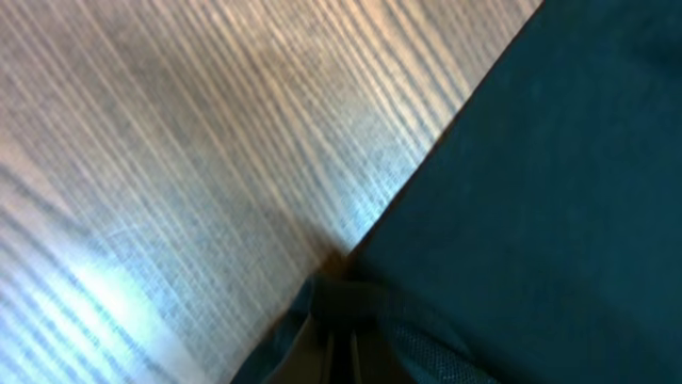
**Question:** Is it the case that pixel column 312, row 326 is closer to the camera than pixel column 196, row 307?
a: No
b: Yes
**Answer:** b

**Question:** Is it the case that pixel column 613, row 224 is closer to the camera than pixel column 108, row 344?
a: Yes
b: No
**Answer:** b

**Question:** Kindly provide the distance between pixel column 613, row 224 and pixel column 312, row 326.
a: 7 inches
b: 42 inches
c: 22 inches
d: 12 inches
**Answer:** a

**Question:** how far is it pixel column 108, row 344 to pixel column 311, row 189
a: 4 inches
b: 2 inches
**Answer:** a

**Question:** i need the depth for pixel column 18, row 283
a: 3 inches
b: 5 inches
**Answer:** b

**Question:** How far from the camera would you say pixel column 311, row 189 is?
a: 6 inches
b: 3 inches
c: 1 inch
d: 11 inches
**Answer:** a

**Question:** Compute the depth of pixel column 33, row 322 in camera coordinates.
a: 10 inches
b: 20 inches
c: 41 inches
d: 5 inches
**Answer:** d

